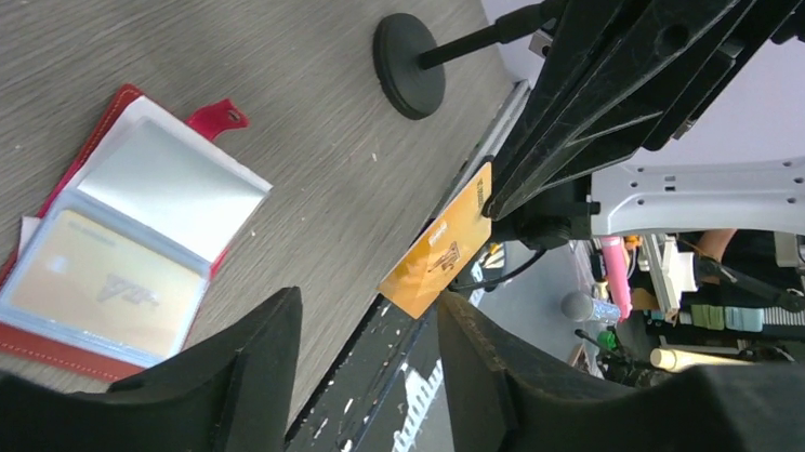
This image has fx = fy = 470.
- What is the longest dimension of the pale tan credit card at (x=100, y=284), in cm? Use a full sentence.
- Lengthwise, the pale tan credit card at (x=100, y=284) comes in at around 8.7 centimeters.
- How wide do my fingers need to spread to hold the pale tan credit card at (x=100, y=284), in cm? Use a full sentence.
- To grasp the pale tan credit card at (x=100, y=284), the gripper must open about 5.3 centimeters.
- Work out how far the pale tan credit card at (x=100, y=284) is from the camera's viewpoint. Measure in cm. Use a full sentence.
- Measured from the camera, the pale tan credit card at (x=100, y=284) is 25.0 centimeters away.
